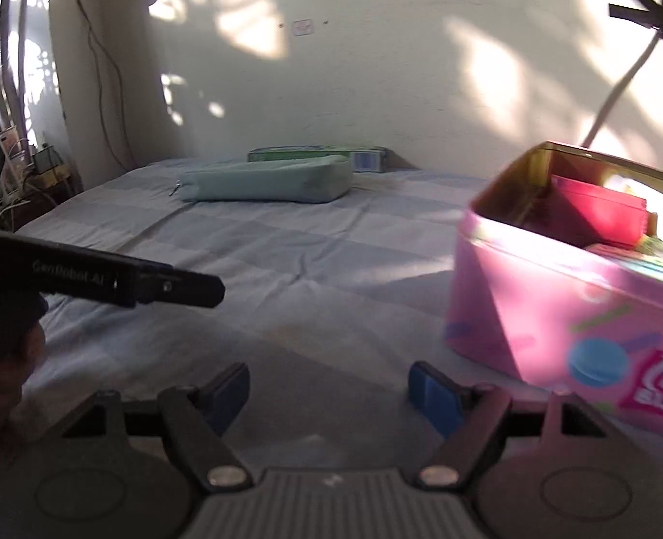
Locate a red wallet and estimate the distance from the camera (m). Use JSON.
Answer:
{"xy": [600, 212], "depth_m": 0.230}

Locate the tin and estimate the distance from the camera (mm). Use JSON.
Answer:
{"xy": [565, 311], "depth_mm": 118}

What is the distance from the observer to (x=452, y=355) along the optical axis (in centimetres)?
16.9

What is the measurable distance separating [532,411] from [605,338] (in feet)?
0.217

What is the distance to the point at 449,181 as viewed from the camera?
417 mm

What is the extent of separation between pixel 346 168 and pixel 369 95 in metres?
0.162

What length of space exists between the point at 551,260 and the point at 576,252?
0.034 ft

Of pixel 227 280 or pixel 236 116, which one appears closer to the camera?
pixel 227 280

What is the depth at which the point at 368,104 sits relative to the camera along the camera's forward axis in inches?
18.35

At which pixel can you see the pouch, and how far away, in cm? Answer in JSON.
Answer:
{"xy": [272, 185], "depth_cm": 36.8}

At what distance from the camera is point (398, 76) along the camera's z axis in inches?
16.70

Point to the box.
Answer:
(319,153)

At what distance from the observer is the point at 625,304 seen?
99 millimetres

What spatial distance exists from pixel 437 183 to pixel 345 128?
6.86 inches

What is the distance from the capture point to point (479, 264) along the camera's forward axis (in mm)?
139

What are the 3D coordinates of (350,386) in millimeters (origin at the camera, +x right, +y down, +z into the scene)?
(9, 54, 160)

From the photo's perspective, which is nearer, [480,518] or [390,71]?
[480,518]

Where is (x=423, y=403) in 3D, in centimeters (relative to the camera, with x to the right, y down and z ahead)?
(3.6, 5.3, 13.2)

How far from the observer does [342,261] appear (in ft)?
0.846

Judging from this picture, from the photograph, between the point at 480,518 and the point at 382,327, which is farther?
the point at 382,327

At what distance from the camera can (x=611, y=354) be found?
10.9 cm
